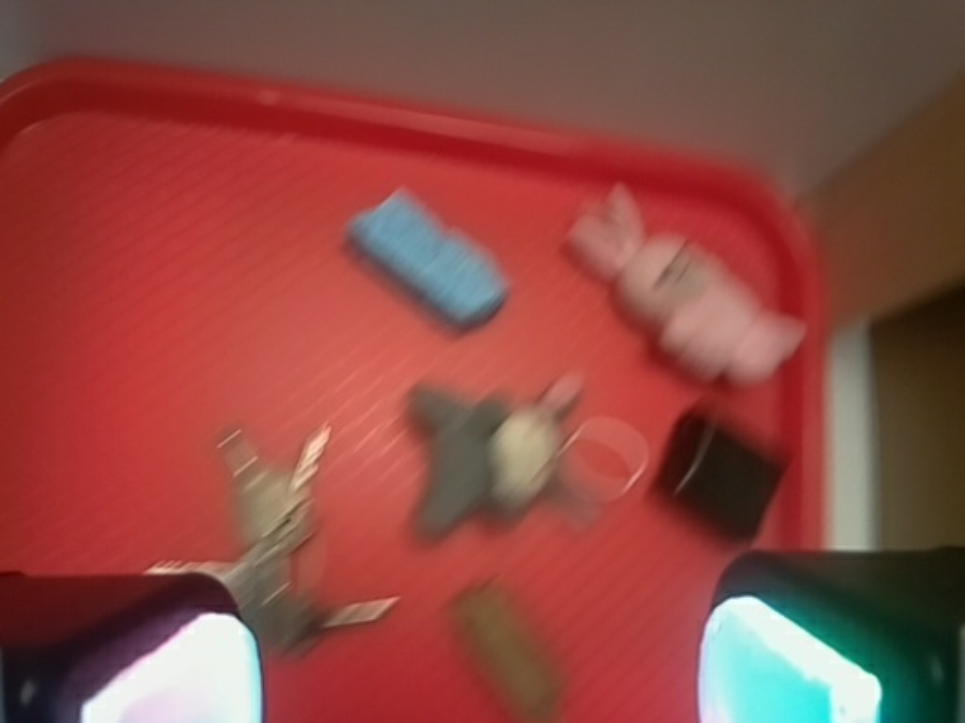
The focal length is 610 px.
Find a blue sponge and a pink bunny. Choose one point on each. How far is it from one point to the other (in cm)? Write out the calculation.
Blue sponge: pixel (398, 233), depth: about 26.5 cm
Pink bunny: pixel (677, 289), depth: about 26.4 cm
Difference in the image plane: about 12.4 cm
Depth difference = 26.5 - 26.4 = 0.1 cm
Distance = sqrt(difference in the image plane^2 + depth difference^2) = sqrt(12.4^2 + 0.1^2) = 12.4 cm
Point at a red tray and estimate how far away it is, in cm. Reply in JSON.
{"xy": [134, 285], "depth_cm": 26.5}
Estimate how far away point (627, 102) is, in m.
0.273
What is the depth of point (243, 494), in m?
0.248
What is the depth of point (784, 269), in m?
0.298
